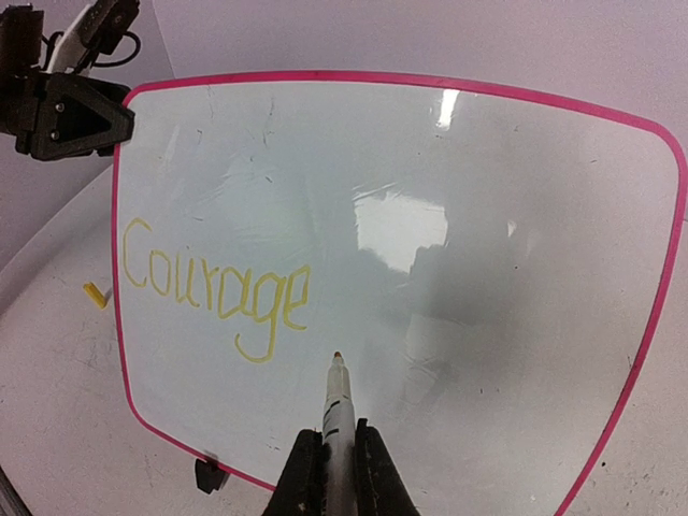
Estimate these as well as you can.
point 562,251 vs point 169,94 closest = point 562,251
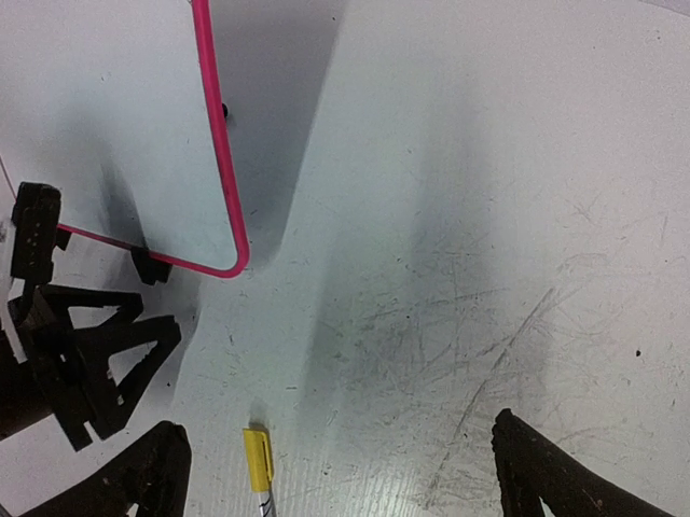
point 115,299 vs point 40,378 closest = point 40,378
